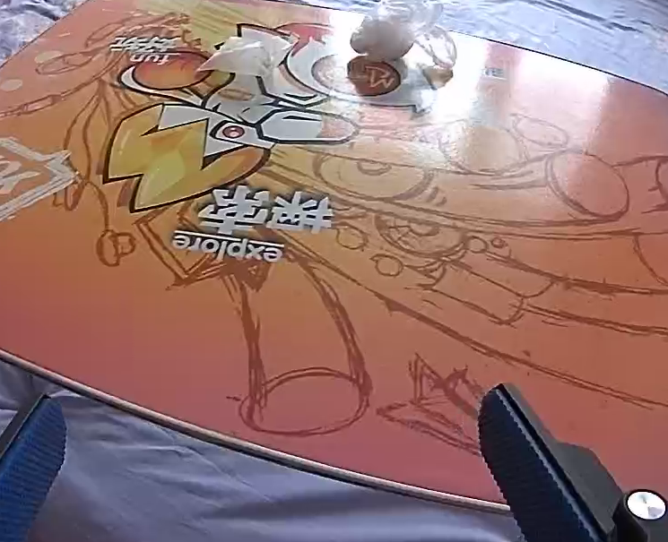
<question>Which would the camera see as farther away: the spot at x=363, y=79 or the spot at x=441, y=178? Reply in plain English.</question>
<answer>Of the spot at x=363, y=79 and the spot at x=441, y=178, the one sitting further away is the spot at x=363, y=79.</answer>
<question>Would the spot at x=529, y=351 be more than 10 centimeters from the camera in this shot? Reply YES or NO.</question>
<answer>YES</answer>
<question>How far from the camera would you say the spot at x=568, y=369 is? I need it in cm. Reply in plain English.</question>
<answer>From where the picture was taken, the spot at x=568, y=369 is about 23 centimeters away.</answer>
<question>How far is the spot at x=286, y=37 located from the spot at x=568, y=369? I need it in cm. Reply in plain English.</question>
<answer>The spot at x=568, y=369 lies at a distance from the spot at x=286, y=37 of about 32 centimeters.</answer>
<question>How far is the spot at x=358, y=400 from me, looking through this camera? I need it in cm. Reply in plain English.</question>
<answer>The spot at x=358, y=400 has a depth from the camera of 22 centimeters.</answer>
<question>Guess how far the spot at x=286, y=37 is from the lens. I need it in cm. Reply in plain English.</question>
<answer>The distance from the camera to the spot at x=286, y=37 is 40 centimeters.</answer>
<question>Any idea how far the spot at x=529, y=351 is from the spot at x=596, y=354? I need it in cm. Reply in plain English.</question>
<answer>The 3D distance between the spot at x=529, y=351 and the spot at x=596, y=354 comes to 4 centimeters.</answer>
